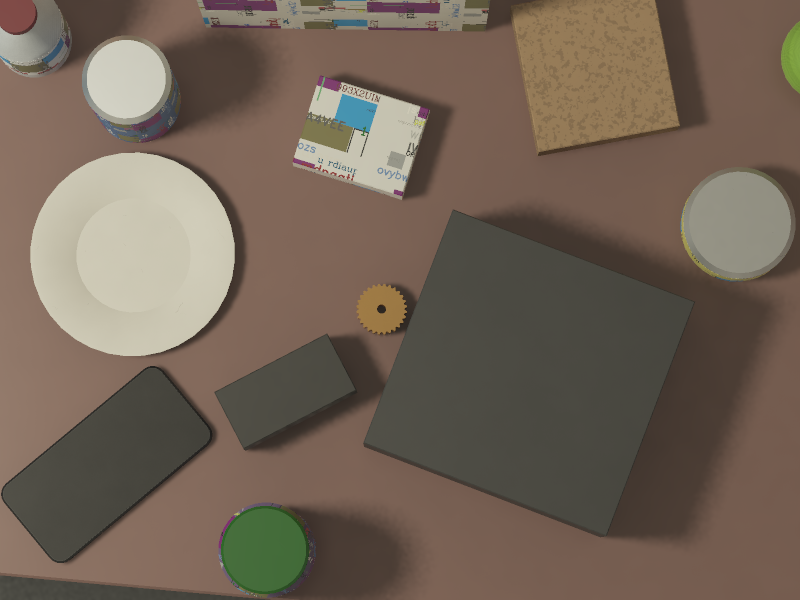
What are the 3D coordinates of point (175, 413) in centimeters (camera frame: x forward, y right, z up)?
(269.5, -17.0, -8.6)

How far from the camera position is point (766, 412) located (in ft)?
8.87

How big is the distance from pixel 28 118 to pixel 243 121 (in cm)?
16.5

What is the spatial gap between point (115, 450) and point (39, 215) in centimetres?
18.8

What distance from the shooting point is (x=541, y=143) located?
2.69m

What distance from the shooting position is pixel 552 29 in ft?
8.84

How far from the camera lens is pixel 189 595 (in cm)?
359.6

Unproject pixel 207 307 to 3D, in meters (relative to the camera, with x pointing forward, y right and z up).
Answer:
(2.696, -0.146, -0.006)

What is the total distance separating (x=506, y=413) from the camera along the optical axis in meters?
2.62

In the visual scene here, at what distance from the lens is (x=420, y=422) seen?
8.593ft

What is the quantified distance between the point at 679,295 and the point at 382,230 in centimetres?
23.2

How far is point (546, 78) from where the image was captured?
2693 mm

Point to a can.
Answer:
(738, 224)

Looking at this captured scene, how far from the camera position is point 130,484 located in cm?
269.1

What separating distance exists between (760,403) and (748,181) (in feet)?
0.56
